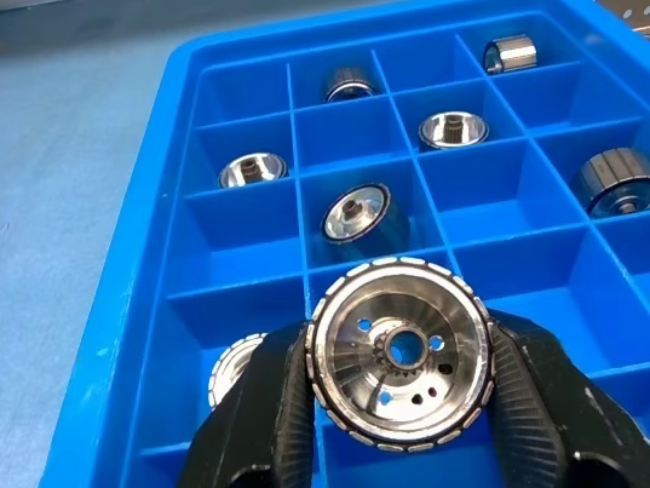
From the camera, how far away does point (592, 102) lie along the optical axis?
9.24 inches

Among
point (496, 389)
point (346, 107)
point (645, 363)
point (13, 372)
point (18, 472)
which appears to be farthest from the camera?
point (346, 107)

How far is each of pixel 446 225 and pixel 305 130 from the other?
8.9cm

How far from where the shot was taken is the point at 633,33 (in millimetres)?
222

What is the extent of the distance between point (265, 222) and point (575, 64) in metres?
0.176

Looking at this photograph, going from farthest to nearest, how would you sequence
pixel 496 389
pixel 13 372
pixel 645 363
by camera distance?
1. pixel 13 372
2. pixel 645 363
3. pixel 496 389

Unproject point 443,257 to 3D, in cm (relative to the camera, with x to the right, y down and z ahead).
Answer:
(4.2, 0.5, 16.7)

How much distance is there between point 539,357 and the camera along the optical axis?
7.6cm

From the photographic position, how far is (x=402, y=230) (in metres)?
0.198

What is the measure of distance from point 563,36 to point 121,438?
0.278 metres

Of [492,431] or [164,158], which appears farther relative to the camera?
[164,158]

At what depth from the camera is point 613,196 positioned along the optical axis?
185 mm

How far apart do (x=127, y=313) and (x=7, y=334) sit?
0.408 feet

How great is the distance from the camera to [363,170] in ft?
0.689

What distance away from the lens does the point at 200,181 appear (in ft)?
0.764

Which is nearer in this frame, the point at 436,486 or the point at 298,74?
the point at 436,486

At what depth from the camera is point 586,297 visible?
0.552 ft

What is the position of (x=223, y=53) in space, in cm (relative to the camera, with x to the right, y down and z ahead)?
(-5.8, -11.0, 28.2)

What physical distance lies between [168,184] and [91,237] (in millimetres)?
98

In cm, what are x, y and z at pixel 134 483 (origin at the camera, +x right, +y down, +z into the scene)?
(-5.0, 6.3, 12.3)

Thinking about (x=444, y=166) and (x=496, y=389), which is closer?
(x=496, y=389)

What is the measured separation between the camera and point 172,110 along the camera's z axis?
22.6 centimetres

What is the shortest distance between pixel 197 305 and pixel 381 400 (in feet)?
0.315
